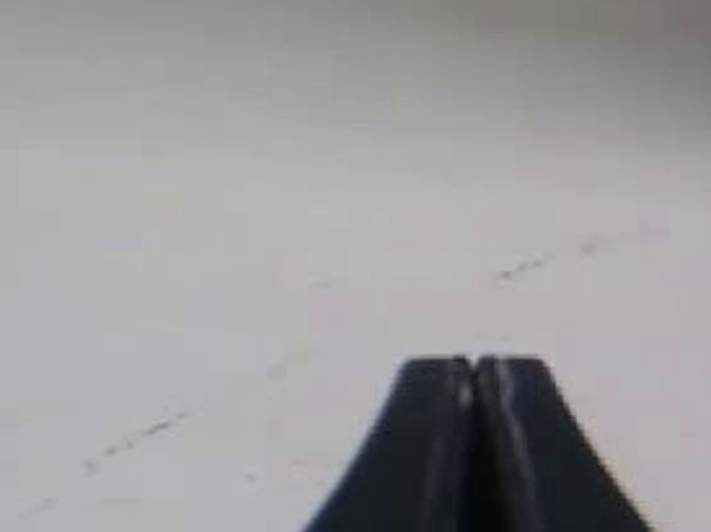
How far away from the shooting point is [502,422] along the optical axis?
102mm

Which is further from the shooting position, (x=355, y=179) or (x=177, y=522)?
(x=355, y=179)

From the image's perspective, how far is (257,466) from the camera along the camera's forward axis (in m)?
0.339

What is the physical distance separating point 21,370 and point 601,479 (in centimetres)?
29.6

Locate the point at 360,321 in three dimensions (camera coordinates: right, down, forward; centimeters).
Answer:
(0.2, 1.6, 37.5)

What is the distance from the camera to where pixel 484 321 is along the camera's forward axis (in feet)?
1.218

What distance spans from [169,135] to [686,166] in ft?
0.585

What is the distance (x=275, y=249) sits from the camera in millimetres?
400

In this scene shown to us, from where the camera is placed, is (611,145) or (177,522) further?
(611,145)

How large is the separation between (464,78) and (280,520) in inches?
7.84

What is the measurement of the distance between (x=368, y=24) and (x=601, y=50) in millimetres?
93

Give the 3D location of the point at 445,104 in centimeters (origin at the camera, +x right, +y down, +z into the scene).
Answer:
(3.2, -5.8, 45.4)

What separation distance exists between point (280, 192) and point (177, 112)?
0.062 meters

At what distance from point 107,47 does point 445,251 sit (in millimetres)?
176

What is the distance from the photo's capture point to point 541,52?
476mm

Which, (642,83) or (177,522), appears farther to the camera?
(642,83)

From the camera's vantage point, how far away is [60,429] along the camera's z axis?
35.2 centimetres

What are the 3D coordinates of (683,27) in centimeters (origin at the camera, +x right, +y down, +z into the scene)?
(12.9, -9.3, 48.5)

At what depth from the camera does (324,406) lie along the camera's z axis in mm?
352

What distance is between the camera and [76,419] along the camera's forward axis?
13.98 inches

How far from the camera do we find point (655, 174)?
1.372 ft
